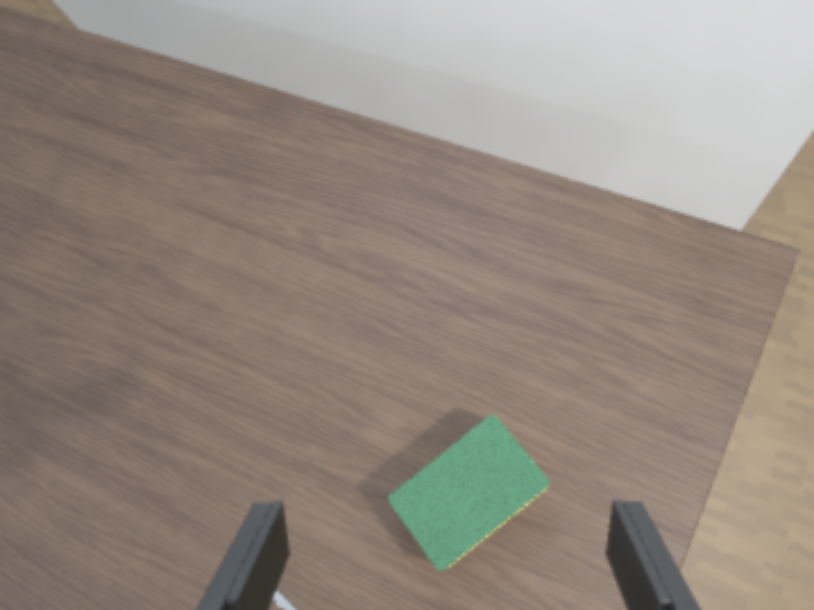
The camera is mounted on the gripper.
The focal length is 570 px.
In the left-right direction, the sponge at (468, 493) is displaced from the claw by 15 millimetres right.
Looking down the gripper's axis, the fingertips are behind the sponge at (468, 493) by 242 millimetres.
The gap between the jaw tips and the surface at (286, 479) is about 374 millimetres.
The lateral offset of the surface at (409, 475) from the gripper fingertips is 29 millimetres left.
